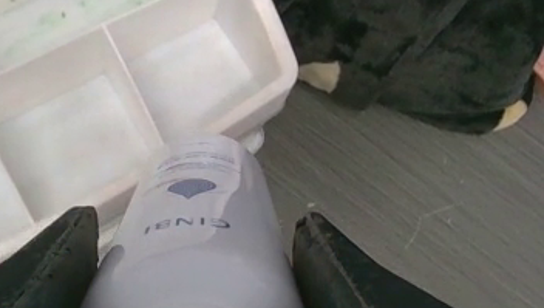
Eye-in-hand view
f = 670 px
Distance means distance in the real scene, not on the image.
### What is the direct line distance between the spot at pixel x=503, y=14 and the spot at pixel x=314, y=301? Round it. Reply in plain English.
It comes to 33 centimeters.

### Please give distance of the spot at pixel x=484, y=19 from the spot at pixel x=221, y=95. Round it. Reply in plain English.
That's roughly 19 centimeters.

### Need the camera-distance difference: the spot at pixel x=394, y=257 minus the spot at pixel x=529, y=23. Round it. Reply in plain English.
Roughly 12 centimeters.

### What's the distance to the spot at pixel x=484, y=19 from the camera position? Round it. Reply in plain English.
41 centimeters from the camera.

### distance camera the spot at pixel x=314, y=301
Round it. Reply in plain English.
Estimated at 12 centimeters.

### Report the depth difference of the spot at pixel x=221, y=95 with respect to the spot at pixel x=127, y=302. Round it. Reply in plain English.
21 centimeters farther.

